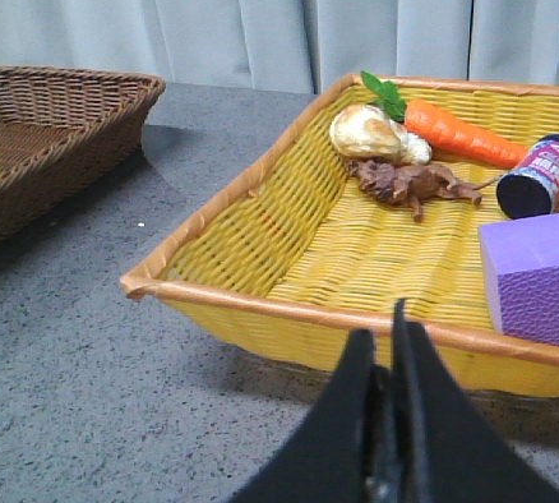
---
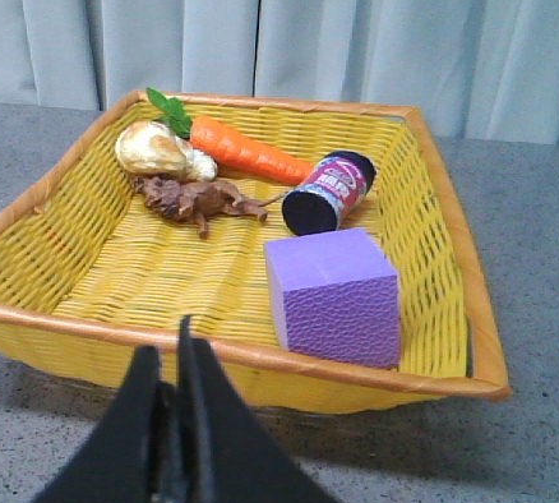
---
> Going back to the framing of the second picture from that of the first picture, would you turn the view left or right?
Right.
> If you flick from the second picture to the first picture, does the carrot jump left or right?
Right.
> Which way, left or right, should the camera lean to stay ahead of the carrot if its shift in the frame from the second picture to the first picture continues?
Right.
